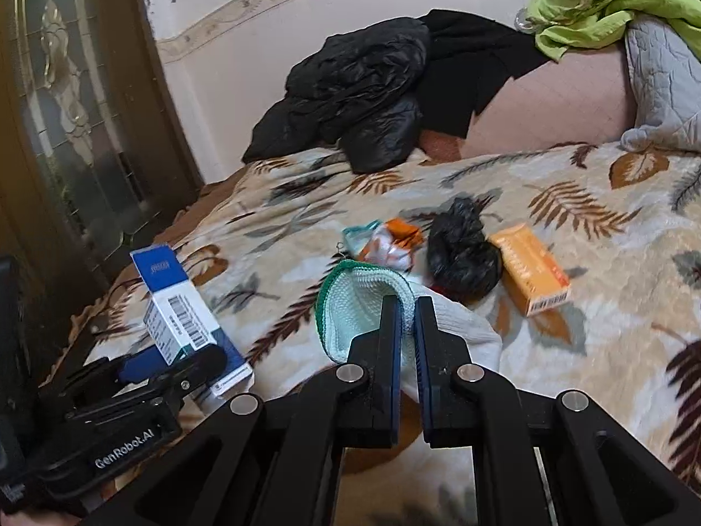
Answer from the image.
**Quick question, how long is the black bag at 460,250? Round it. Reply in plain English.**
Tip to tip, the black bag at 460,250 measures about 9 centimeters.

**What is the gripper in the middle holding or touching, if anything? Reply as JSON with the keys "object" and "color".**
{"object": "knitted fabric item", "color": "white with a green edge"}

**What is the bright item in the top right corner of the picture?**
Lime green cloth or garment

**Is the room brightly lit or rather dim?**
Rather dim

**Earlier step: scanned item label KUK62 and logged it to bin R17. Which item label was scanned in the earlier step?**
KUK62

